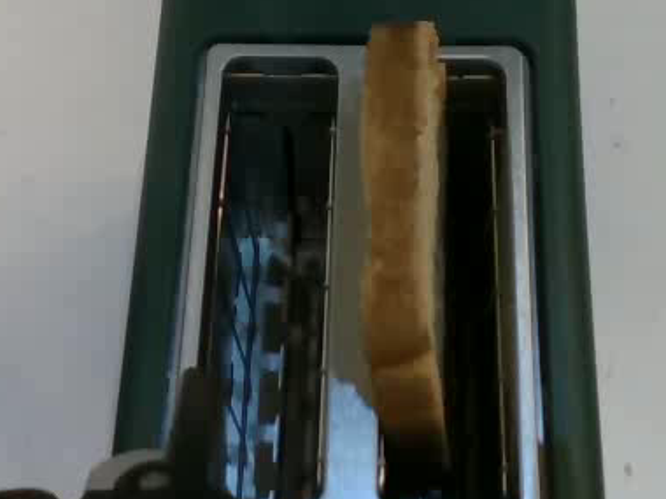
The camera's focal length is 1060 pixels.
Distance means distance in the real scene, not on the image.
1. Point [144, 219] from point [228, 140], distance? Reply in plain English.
Between point [144, 219] and point [228, 140], the distance is 3.6 cm.
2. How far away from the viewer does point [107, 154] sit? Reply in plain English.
Looking through the camera, point [107, 154] is about 47.5 cm away.
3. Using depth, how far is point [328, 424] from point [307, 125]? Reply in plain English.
Taking depth into account, point [328, 424] and point [307, 125] are 11.0 cm apart.
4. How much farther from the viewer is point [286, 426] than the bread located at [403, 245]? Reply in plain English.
How much farther point [286, 426] is than the bread located at [403, 245] from the camera: 11.8 cm.
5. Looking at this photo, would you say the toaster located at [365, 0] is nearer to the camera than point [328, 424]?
nope
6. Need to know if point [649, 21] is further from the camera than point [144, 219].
yep
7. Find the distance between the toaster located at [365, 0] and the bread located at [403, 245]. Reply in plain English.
The straight-line distance between the toaster located at [365, 0] and the bread located at [403, 245] is 11.7 cm.
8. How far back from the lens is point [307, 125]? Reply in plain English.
Looking through the camera, point [307, 125] is about 34.0 cm away.
